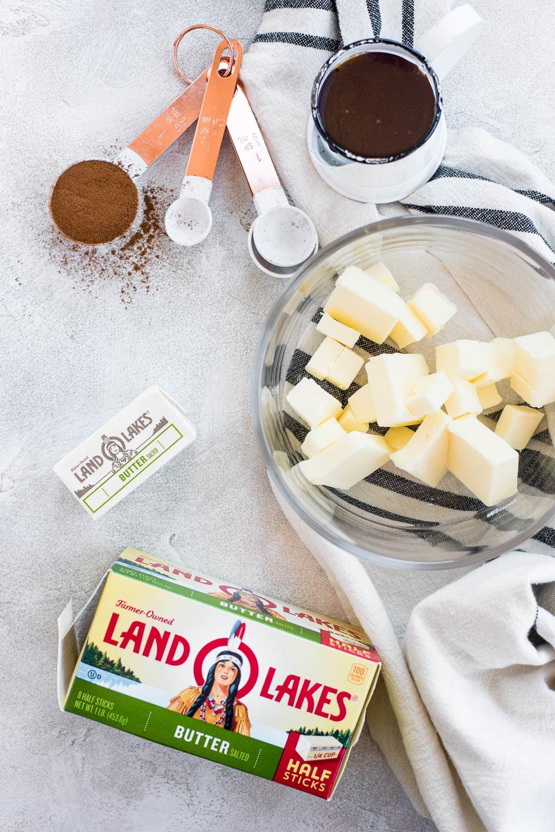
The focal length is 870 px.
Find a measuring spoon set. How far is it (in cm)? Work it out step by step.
Location: (250, 149)
Endpoints: (175, 41), (283, 276)
Span in the image = sqrt((283 - 175)^2 + (276 - 41)^2) = 259 px
True span: about 12.3 cm
Depth = focal length * true span / span in the image = 870 * 12.3 / 259 = 41.3 cm
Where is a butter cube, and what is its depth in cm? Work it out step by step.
Location: (347, 461)
Endpoints: (305, 476), (388, 445)
Span in the image = sqrt((388 - 305)^2 + (476 - 445)^2) = 89 px
True span: about 3.8 cm
Depth = focal length * true span / span in the image = 870 * 3.8 / 89 = 37.1 cm
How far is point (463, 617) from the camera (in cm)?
38.1
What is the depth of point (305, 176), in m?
0.408
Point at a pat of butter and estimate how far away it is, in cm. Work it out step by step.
Location: (125, 452)
Endpoints: (73, 495), (180, 407)
Span in the image = sqrt((180 - 73)^2 + (495 - 407)^2) = 139 px
True span: about 6.2 cm
Depth = focal length * true span / span in the image = 870 * 6.2 / 139 = 38.8 cm
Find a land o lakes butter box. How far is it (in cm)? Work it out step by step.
Location: (220, 673)
Endpoints: (61, 621), (363, 718)
Span in the image = sqrt((363 - 61)^2 + (718 - 621)^2) = 317 px
True span: about 13.2 cm
Depth = focal length * true span / span in the image = 870 * 13.2 / 317 = 36.2 cm
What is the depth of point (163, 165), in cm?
42.5
